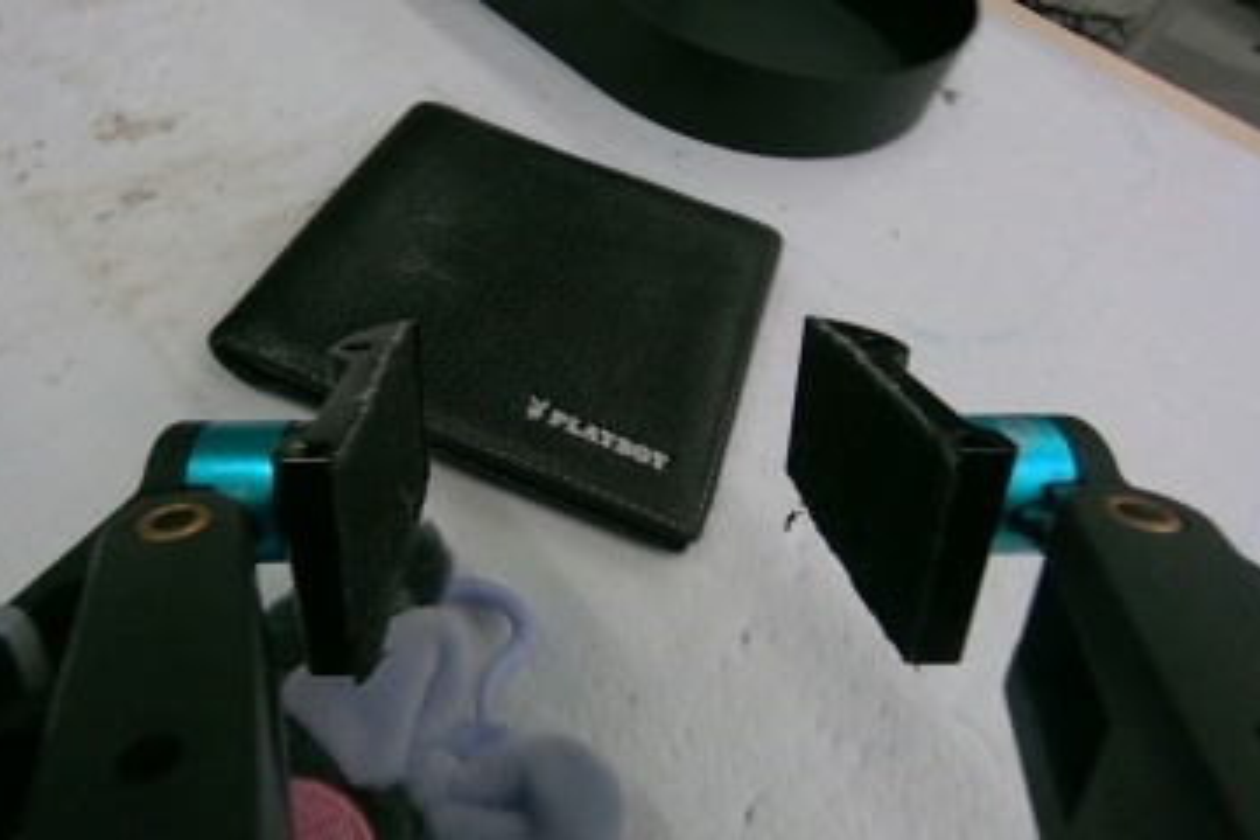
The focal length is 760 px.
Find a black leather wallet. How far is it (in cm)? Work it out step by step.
Position in the image: (579, 281)
Endpoints: (307, 225), (737, 394)
Size in the image = sqrt((737 - 307)^2 + (394 - 225)^2) = 462 px
Real size ≈ 11.1 cm
Depth = focal length * real size / size in the image = 760 * 11.1 / 462 = 18.3 cm
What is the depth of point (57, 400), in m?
0.165
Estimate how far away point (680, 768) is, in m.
0.141
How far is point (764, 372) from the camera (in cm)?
19.7
